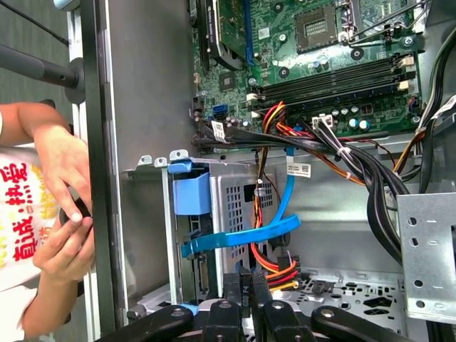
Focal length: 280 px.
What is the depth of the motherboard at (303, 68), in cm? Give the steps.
Actual span: about 24.9 cm
Endpoints: (194, 68), (417, 68)
Span in the image = 417 - 194 = 223 px
Distance from the camera = focal length * actual span / span in the image = 280 * 24.9 / 223 = 31.3 cm
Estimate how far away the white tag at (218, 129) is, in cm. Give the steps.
Actual span: about 2.0 cm
Endpoints: (216, 121), (221, 141)
Span in the image = sqrt((221 - 216)^2 + (141 - 121)^2) = 21 px
Distance from the camera = focal length * actual span / span in the image = 280 * 2.0 / 21 = 26.7 cm
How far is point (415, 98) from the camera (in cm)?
24.7
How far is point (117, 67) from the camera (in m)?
0.252
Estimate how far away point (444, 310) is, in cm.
13.1
